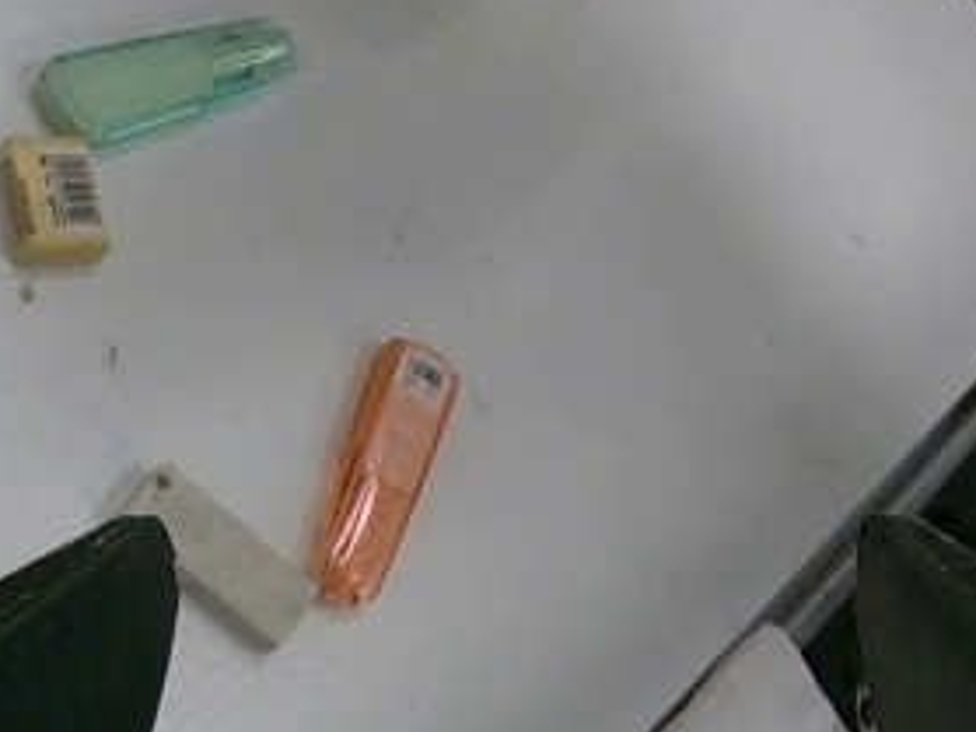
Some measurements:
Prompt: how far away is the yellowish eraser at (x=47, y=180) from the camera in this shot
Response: around 35.7 centimeters

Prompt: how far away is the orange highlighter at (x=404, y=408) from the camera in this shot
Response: around 40.4 centimeters

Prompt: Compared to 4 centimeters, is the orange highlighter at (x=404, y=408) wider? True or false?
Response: false

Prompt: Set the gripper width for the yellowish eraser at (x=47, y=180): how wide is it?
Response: around 2.3 centimeters

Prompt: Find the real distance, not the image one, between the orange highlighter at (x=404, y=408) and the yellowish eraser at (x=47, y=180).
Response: around 11.7 centimeters

